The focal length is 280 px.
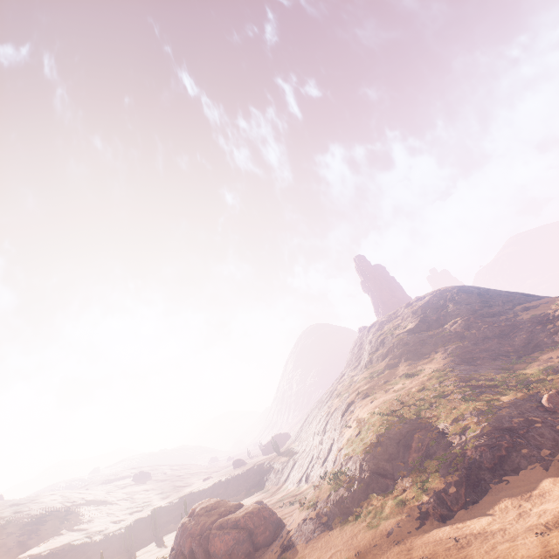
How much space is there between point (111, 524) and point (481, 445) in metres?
71.0

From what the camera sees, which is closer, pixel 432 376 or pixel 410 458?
pixel 410 458

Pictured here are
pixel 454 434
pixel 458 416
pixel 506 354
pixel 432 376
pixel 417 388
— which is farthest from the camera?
pixel 506 354

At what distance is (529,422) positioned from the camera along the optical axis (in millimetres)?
21391

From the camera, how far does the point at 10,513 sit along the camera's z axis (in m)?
60.1

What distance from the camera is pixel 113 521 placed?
58.1 metres

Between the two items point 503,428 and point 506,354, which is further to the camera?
point 506,354

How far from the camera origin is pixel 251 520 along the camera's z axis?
24.2 meters

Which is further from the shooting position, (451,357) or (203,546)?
(451,357)

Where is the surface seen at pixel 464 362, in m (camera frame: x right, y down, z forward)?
(25.80, 11.53, 39.03)

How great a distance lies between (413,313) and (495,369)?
95.1 feet

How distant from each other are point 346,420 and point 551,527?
80.0 ft

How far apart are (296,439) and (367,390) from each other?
108ft

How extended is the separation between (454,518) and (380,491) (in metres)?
5.52

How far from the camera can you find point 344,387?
195 feet

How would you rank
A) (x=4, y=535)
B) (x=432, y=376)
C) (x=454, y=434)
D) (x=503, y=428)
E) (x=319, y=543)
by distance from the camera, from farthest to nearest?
(x=4, y=535)
(x=432, y=376)
(x=454, y=434)
(x=503, y=428)
(x=319, y=543)

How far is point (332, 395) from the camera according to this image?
2450 inches

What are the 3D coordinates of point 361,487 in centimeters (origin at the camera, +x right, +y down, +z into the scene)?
(653, 1666, 2236)

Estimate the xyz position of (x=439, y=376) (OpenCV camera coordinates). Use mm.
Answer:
(19676, 11956, 34312)

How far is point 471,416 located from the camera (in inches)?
947

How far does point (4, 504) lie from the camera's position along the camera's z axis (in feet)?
219

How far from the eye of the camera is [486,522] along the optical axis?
50.5 feet

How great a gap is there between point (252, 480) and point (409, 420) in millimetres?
49406
